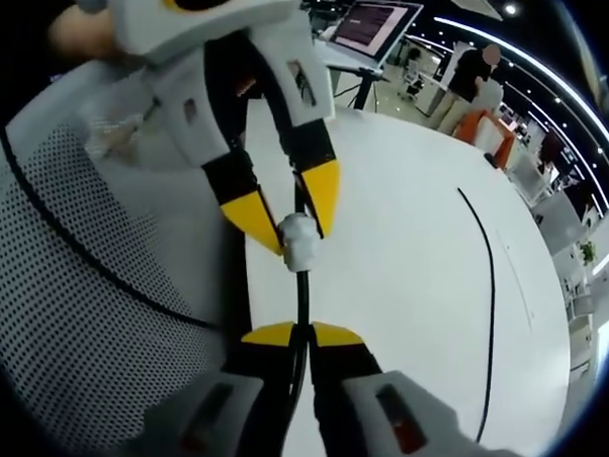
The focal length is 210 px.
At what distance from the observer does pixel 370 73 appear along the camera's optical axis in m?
0.387

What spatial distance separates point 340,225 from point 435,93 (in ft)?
14.735

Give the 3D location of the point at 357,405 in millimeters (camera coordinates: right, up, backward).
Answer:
(15, -51, -45)

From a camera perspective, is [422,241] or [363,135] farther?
[363,135]

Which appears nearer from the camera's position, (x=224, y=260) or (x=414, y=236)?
(x=224, y=260)

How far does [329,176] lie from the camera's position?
0.111m

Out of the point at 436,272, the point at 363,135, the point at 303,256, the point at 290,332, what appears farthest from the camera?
the point at 363,135

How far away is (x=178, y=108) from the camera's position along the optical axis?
0.073 m

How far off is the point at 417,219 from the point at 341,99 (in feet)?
6.028

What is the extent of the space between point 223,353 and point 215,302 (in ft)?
0.174

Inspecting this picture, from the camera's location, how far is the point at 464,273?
27.9cm

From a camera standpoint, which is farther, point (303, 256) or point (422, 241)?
point (422, 241)

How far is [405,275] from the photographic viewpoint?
257mm

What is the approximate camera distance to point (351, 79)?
5.325ft

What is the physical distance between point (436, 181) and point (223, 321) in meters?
0.489

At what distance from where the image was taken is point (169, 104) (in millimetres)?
70

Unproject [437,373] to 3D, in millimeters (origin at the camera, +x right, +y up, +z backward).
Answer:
(167, -182, -182)

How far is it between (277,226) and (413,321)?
214 millimetres

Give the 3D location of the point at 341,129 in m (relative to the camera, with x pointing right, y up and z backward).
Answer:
(0.083, 0.224, -0.444)

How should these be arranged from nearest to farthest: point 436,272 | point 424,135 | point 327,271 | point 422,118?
1. point 327,271
2. point 436,272
3. point 424,135
4. point 422,118

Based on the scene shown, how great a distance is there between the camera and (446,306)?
23.9 cm

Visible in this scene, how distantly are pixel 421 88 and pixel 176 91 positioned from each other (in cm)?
511.0

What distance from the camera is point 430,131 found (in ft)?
2.021
